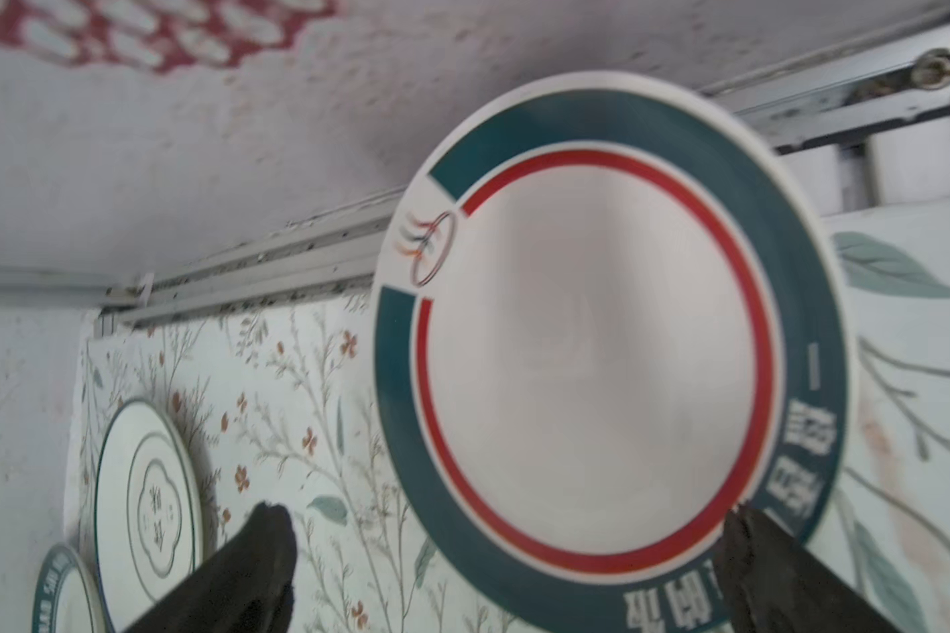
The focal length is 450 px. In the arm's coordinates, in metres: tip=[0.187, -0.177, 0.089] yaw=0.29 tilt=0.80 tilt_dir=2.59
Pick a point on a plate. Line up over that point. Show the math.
Plate: at (611, 343)
Where the gripper would land: (637, 448)
Error right in the picture ≈ -0.007 m
Error up in the picture ≈ 0.036 m
Picture right, in the arm's axes = (cos(yaw), sin(yaw)) = (cos(0.29), sin(0.29)) = (0.958, 0.286)
Picture up, in the arm's axes = (-sin(yaw), cos(yaw)) = (-0.286, 0.958)
Move = error right · picture right + error up · picture up = -0.007 · (0.958, 0.286) + 0.036 · (-0.286, 0.958) = (-0.017, 0.032) m
Target = tip + move = (0.187, -0.177) + (-0.017, 0.032) = (0.170, -0.145) m
Distance to move = √((-0.017)² + 0.032²) = 0.036 m
Lined up before moving (within 0.02 m)? 0.036 ≥ 0.02, so no
